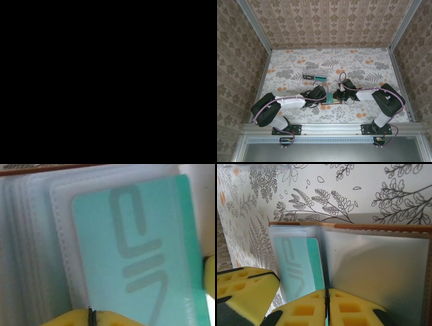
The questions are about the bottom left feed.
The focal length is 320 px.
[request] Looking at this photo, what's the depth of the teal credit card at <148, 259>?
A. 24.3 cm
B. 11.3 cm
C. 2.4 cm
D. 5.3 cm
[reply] B. 11.3 cm
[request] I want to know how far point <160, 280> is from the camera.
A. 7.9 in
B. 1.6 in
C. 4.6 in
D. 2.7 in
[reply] C. 4.6 in
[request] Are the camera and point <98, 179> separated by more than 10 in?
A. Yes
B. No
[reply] B. No
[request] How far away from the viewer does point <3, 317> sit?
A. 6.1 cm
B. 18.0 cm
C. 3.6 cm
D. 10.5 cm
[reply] D. 10.5 cm
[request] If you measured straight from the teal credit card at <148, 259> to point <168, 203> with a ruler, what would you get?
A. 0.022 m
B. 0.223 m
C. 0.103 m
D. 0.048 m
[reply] A. 0.022 m
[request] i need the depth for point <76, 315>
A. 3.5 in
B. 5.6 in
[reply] A. 3.5 in
